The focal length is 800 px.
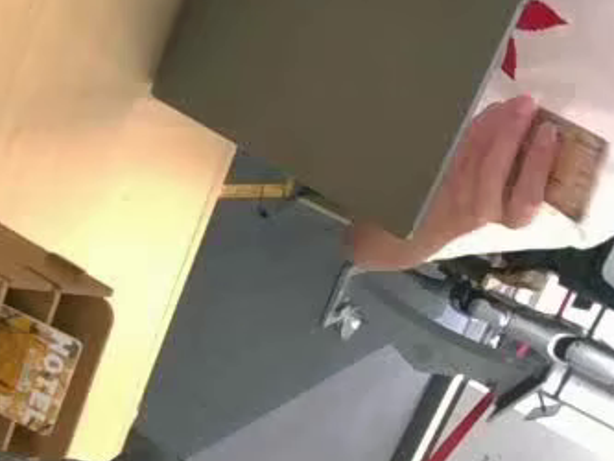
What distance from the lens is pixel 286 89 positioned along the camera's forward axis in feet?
1.740

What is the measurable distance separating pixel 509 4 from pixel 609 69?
0.475m

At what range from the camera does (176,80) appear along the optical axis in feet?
1.894

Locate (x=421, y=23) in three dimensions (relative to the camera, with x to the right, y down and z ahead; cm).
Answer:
(6.6, -11.9, 48.1)

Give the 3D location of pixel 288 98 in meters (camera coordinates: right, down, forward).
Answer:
(-0.013, -0.084, 0.529)

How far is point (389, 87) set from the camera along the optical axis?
1.605ft

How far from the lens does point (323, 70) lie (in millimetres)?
515

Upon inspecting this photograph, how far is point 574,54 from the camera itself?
885 millimetres

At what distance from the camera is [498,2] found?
45.5cm

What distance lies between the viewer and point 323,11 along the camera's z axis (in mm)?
518

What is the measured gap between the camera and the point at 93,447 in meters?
0.663
